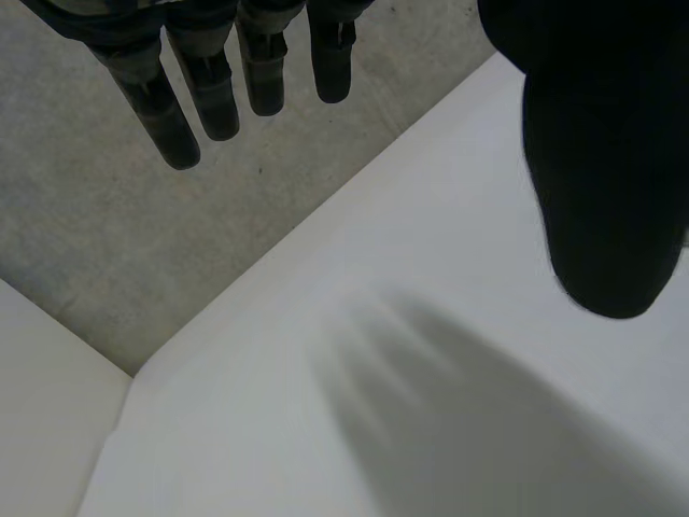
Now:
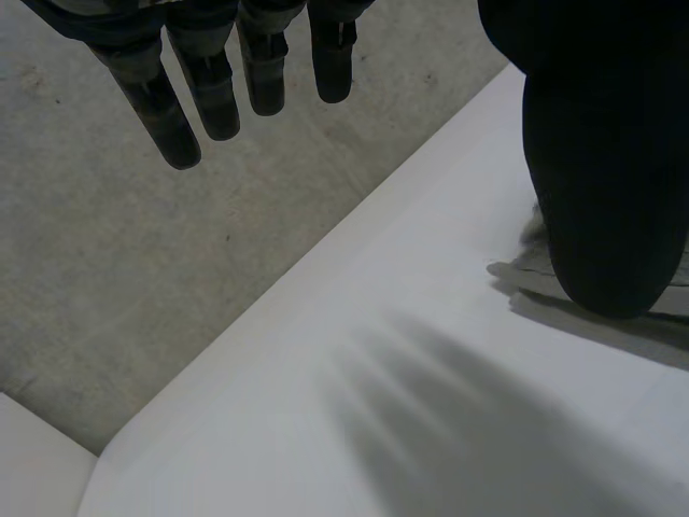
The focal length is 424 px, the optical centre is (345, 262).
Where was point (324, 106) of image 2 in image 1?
[362, 35]
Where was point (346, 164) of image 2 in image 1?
[381, 99]
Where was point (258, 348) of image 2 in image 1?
[293, 276]
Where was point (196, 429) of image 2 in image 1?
[233, 348]
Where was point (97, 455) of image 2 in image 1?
[132, 376]
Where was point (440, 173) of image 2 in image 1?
[484, 107]
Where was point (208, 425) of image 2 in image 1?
[246, 344]
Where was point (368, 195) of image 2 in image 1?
[402, 133]
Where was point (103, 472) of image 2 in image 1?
[140, 389]
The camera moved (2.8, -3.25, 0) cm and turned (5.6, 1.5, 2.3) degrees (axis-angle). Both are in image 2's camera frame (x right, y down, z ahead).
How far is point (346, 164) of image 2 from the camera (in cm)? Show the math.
In image 1: (381, 99)
Lens distortion: small
With the camera's turn undone = (381, 99) rotated by (-5.6, -1.5, -2.3) degrees = (363, 144)
Parallax in y = 144 - 164 = -20 px
Pixels from centre = 144 - 262 = -118 px
Depth = (focal length * move down - pixels from centre * move ahead) / parallax = (424 * (-3.25) - (-118) * 0) / (-20) = (-1378 - 0) / (-20) = -1378 / (-20) = 68.9 cm
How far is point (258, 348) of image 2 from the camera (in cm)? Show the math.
In image 1: (293, 276)
Lens distortion: small
With the camera's turn undone = (293, 276) rotated by (-5.6, -1.5, -2.3) degrees = (283, 320)
Parallax in y = 320 - 348 = -28 px
Pixels from centre = 320 - 262 = 58 px
Depth = (focal length * move down - pixels from centre * move ahead) / parallax = (424 * (-3.25) - 58 * 0) / (-28) = (-1378 - 0) / (-28) = -1378 / (-28) = 49.2 cm
